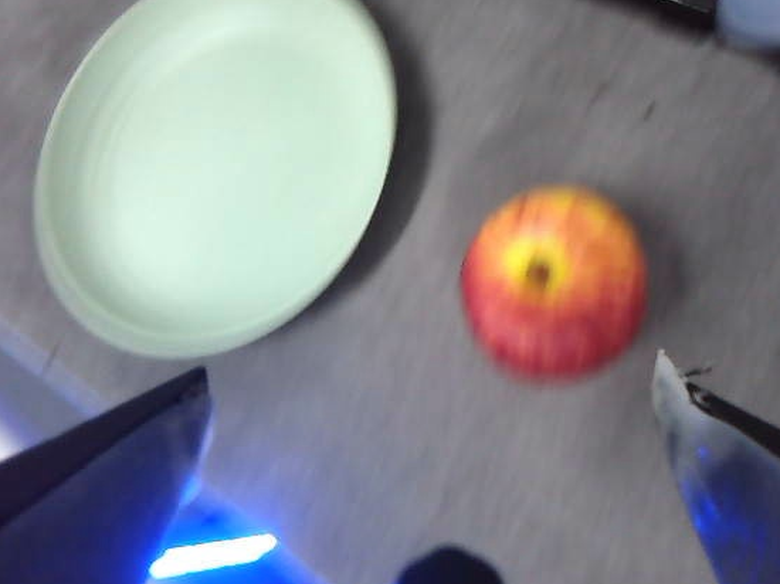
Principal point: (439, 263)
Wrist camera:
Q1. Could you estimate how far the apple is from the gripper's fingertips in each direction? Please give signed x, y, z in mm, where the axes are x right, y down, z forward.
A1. (40, -20, 94)

